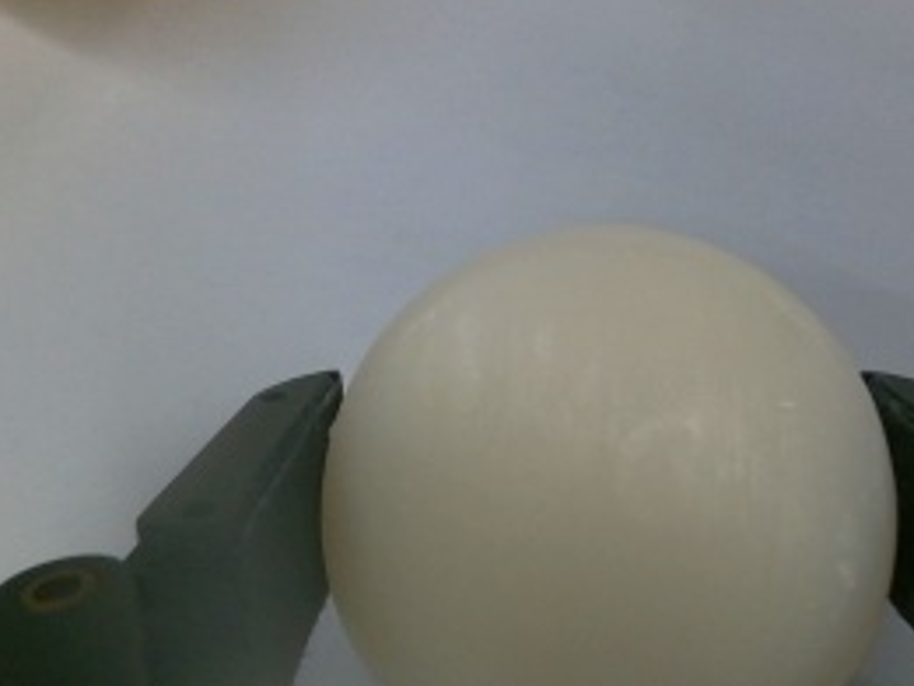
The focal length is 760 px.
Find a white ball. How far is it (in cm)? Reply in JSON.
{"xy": [611, 477], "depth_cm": 6.9}
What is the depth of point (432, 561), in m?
0.071
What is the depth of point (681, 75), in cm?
14.4
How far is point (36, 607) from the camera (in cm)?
6.1
